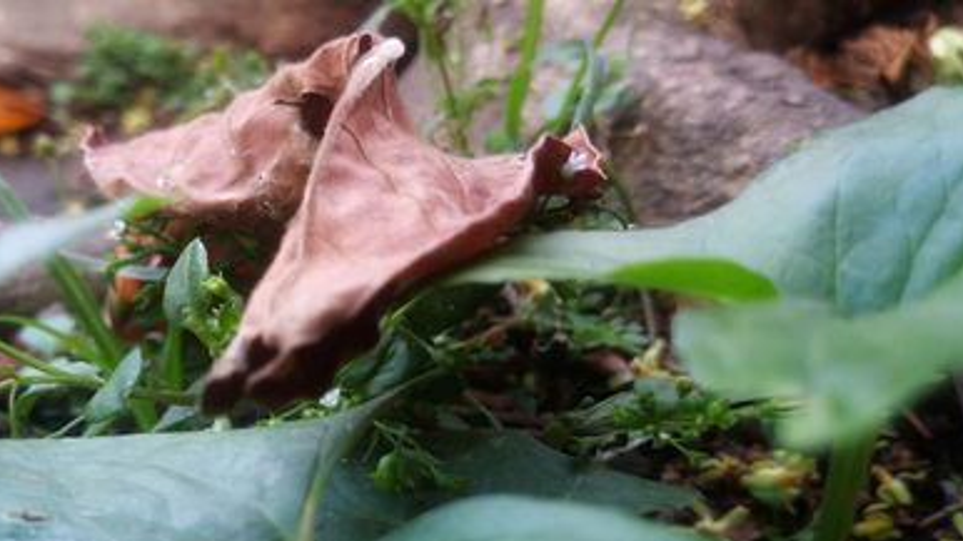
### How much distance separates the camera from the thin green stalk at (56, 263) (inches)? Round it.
13 in

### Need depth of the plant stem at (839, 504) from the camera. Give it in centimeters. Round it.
24 cm

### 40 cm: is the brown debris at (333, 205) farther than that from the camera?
No

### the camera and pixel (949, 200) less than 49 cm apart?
Yes

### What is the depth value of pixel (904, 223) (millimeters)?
234 mm

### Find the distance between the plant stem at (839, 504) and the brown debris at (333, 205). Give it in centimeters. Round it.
8 cm

